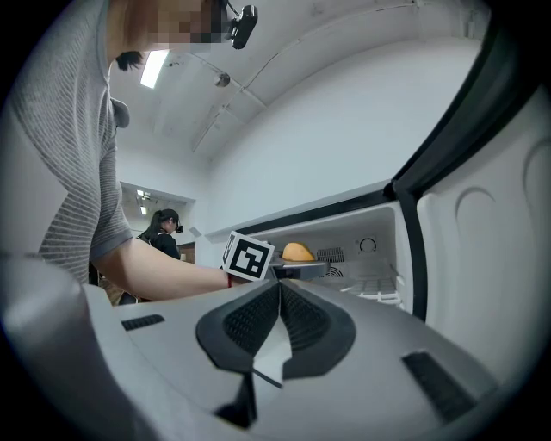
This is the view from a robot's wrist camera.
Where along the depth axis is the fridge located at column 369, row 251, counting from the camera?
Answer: 0.32 m.
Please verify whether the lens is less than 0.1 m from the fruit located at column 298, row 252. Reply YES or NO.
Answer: NO.
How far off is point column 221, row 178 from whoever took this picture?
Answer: 2.00 m.
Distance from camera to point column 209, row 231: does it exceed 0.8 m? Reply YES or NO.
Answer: YES.
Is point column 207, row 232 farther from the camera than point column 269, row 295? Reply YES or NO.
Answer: YES.
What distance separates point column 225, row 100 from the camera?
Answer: 1.38 m.
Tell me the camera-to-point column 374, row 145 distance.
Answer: 0.67 m.
